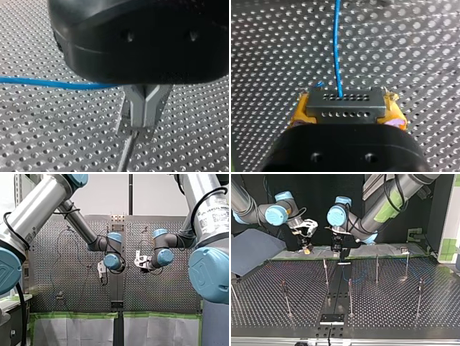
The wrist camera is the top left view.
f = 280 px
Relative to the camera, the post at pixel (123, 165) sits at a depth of 0.26m.
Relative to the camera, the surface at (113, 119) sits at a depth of 0.42m.
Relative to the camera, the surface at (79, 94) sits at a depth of 0.46m.
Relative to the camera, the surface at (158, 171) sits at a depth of 0.35m.
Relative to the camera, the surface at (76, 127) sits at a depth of 0.39m.
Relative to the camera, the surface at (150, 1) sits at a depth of 0.07m.
